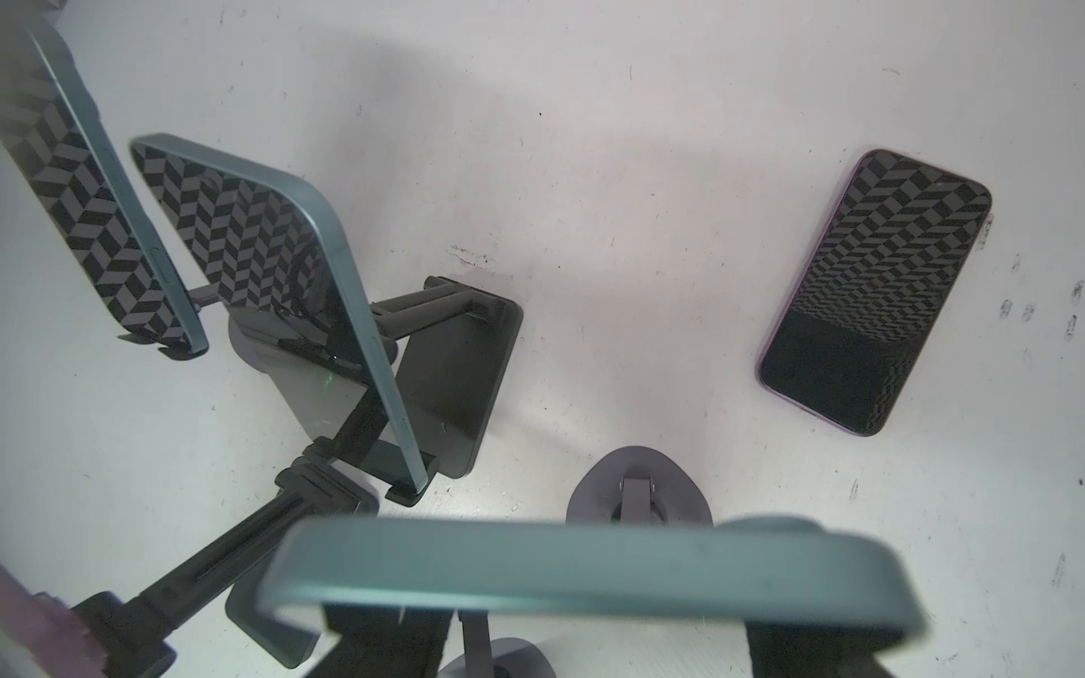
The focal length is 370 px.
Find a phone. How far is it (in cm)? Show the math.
Position in the image: (910, 217)
Endpoints: (812, 412), (934, 167)
Span in the image = √((934 − 812)² + (412 − 167)²) = 274 px
True span ≈ 15.0 cm
Depth = focal length × true span ÷ span in the image = 370 × 15.0 ÷ 274 = 20.3 cm
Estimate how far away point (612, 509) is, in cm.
22.9
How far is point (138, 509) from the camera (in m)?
0.291
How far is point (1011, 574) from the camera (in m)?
0.194
